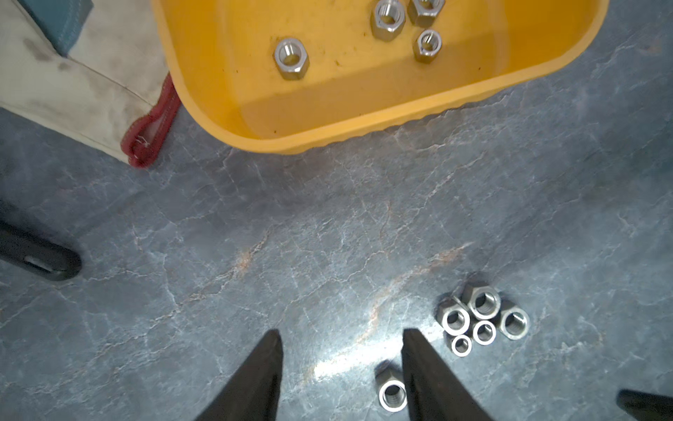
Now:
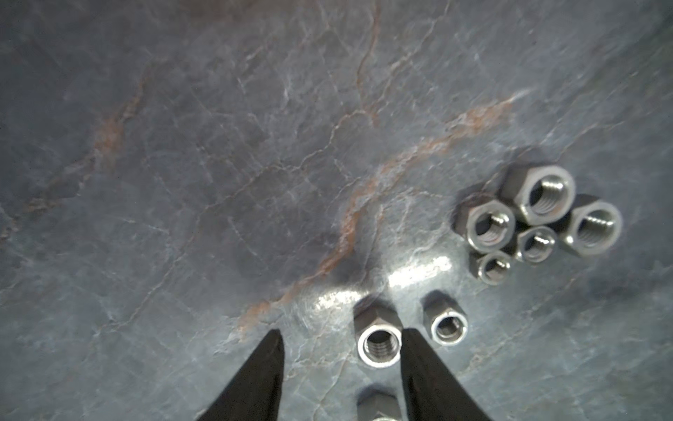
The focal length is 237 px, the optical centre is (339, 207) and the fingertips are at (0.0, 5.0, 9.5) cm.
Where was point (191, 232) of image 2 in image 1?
[281, 316]
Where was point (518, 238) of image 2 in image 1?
[472, 327]
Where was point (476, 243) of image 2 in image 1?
[448, 329]
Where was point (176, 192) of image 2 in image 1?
[276, 292]
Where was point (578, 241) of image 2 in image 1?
[507, 331]
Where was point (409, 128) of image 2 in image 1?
[408, 260]
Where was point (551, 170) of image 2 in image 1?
[485, 289]
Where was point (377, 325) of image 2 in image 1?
[391, 381]
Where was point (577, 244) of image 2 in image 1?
[506, 332]
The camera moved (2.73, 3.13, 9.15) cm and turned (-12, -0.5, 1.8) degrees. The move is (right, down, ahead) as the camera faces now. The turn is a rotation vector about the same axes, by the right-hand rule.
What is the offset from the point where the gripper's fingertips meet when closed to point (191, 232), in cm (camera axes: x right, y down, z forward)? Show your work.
Same point in image 1: (281, 316)
Lens distortion: small
Without the rotation = (281, 316) rotated by (12, 0.5, -1.8) degrees = (290, 262)
Shift in x = 290 - 191 = 99 px
Pixels from centre = 290 - 339 = -49 px
Depth = (focal length * move right - pixels from centre * move ahead) / shift = (237 * 2.73 - (-49) * 9.15) / 99 = (647.01 - (-448.35)) / 99 = 1095.36 / 99 = 11.1 cm
Right of the camera = (x - centre x) * depth / focal length = (191 - 339) * 11.1 / 237 = -6.9 cm
Down from the camera = (y - centre y) * depth / focal length = (232 - 207) * 11.1 / 237 = 1.2 cm
From the fingertips = (right, down, depth) - fingertips = (-6.9, 1.2, 11.1) - (0.0, 5.0, 9.5) = (-6.9, -3.8, 1.6) cm
Would closing now pinch that exact spot? no
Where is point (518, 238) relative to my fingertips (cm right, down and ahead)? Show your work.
Same point in image 1: (472, 327)
Lens distortion: small
Without the rotation = (472, 327) rotated by (12, 0.5, -1.8) degrees = (467, 266)
Shift in x = 467 - 518 = -51 px
Pixels from centre = 467 - 339 = 128 px
Depth = (focal length * move right - pixels from centre * move ahead) / shift = (237 * 2.73 - 128 * 9.15) / (-51) = (647.01 - 1171.2) / (-51) = -524.19 / (-51) = 10.3 cm
Right of the camera = (x - centre x) * depth / focal length = (518 - 339) * 10.3 / 237 = 7.8 cm
Down from the camera = (y - centre y) * depth / focal length = (238 - 207) * 10.3 / 237 = 1.3 cm
From the fingertips = (right, down, depth) - fingertips = (7.8, 1.3, 10.3) - (0.0, 5.0, 9.5) = (7.8, -3.7, 0.8) cm
Would closing now pinch that exact spot? no
